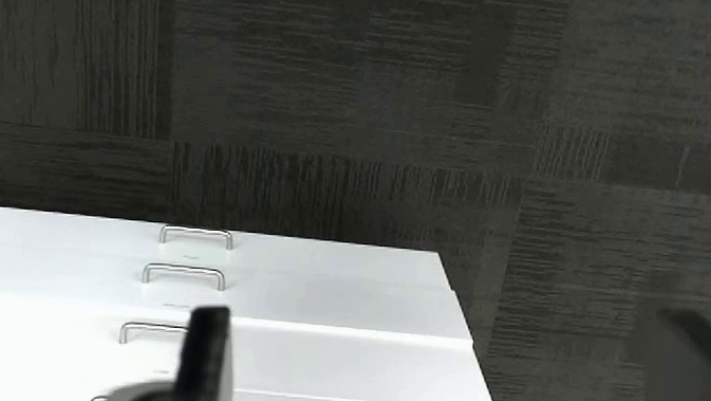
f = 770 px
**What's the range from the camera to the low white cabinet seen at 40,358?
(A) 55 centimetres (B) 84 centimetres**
B

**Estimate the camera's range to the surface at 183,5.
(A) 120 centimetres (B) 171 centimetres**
A

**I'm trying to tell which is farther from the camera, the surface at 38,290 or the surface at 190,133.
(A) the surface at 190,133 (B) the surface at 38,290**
A

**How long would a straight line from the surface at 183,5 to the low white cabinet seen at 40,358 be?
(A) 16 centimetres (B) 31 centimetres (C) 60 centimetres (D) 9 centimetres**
C

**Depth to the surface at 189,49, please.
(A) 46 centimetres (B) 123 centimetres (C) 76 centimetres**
B

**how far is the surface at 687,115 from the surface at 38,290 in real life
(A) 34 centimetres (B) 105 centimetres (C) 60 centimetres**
B

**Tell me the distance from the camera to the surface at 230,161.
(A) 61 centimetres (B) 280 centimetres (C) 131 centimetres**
C

